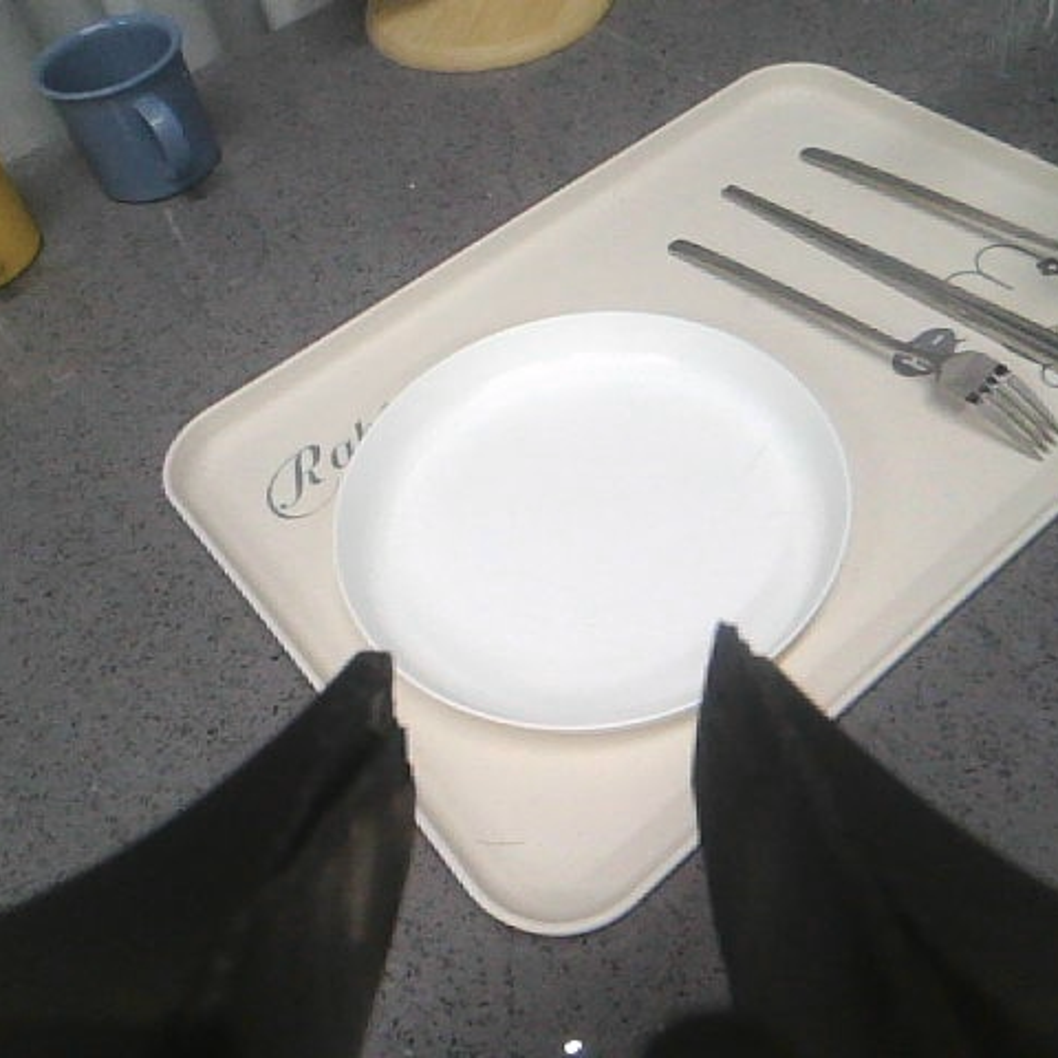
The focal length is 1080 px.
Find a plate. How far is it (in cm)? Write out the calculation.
Pixel: (600, 486)
Opposite edges: (336, 522), (847, 522)
Apparent size = 847 - 336 = 511 px
True size ~ 18.2 cm
Depth = focal length * true size / apparent size = 1080 * 18.2 / 511 = 38.5 cm
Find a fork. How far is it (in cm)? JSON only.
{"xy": [968, 375], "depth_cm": 41.3}
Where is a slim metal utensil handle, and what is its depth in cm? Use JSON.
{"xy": [1023, 336], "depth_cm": 42.4}
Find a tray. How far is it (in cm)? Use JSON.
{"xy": [556, 827], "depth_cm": 33.0}
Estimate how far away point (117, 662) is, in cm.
39.1
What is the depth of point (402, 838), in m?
0.112
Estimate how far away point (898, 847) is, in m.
0.080
